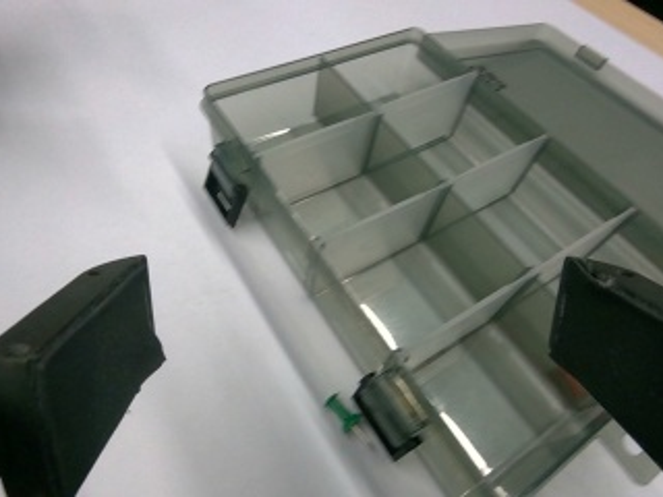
Which of the two, point (79, 77) or point (148, 222), is further from the camera?
Answer:
Out of point (79, 77) and point (148, 222), the one further from the camera is point (79, 77).
how far away is the green pushpin at (342, 411) from the camera in this shot
Answer in meters.
Answer:
The camera is separated from the green pushpin at (342, 411) by 0.167 m.
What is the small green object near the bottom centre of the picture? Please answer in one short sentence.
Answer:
It is a green pushpin.
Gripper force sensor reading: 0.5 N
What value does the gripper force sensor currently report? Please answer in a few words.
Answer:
0.5 N
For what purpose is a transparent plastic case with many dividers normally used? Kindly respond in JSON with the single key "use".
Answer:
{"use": "storing and organising small items"}
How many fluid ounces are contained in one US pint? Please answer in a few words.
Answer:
16 US fluid ounces
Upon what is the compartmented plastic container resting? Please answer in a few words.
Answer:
On a white surface
distance from camera to point (400, 226)? Answer in meters.
Answer:
The depth of point (400, 226) is 0.190 m.
Depth of point (289, 317) from the viewer? Answer in meters.
Answer:
Looking through the camera, point (289, 317) is about 0.189 m away.
